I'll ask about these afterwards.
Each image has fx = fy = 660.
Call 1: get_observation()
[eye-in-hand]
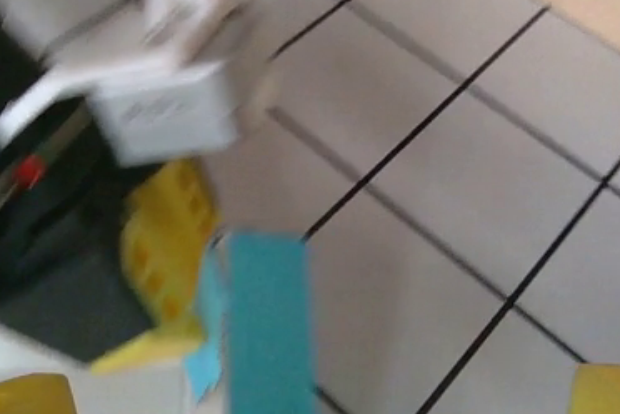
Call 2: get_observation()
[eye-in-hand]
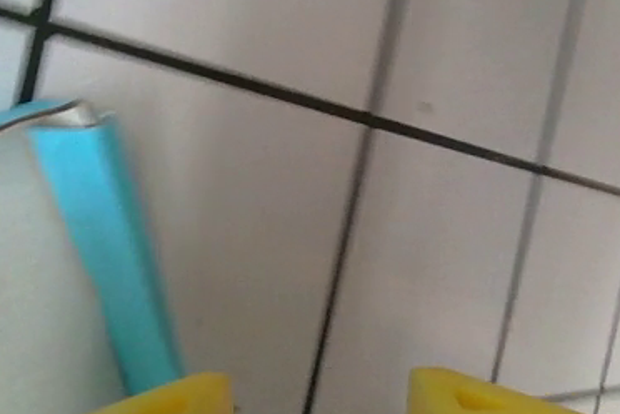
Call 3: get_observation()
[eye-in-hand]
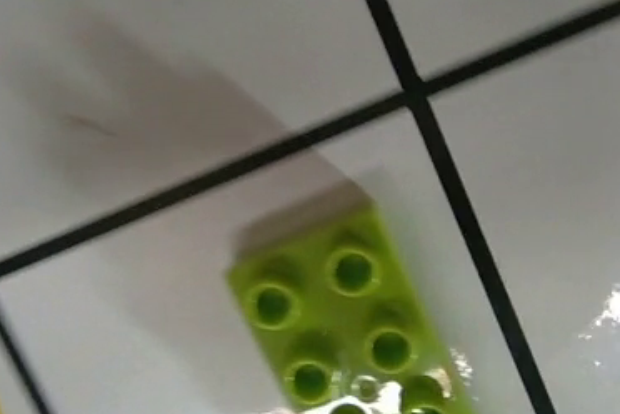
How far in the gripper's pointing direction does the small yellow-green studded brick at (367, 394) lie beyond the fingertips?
Measured along the approach axis, the fingertips are short of the small yellow-green studded brick at (367, 394) by 2.5 centimeters.
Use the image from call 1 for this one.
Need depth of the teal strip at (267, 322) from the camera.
The teal strip at (267, 322) sits 18.9 centimeters from the camera.
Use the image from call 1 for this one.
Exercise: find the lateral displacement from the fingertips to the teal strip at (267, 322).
In the left-right direction, the teal strip at (267, 322) is displaced from the claw by 1.3 centimeters to the left.
